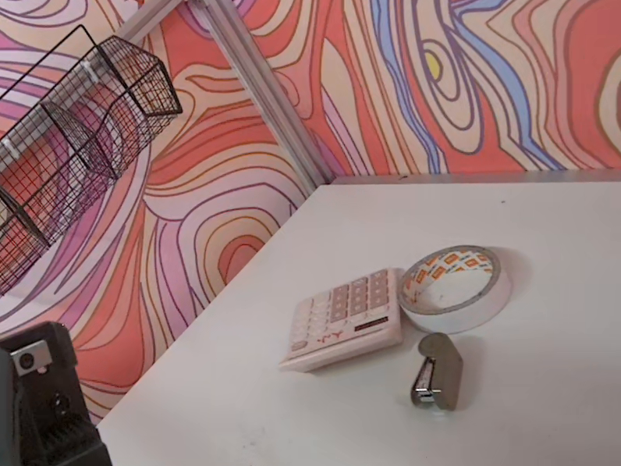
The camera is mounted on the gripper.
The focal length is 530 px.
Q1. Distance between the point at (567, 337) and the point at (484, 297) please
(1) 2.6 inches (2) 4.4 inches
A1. 1

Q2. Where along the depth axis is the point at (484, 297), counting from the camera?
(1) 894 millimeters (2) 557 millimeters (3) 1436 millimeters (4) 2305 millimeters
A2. 2

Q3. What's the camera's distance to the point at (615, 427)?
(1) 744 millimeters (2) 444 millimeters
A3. 2

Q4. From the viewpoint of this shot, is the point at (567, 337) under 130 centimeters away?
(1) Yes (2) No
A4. 1

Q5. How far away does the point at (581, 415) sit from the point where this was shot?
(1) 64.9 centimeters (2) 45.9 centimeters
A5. 2

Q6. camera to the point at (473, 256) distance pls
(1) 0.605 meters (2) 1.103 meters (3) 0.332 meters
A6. 1

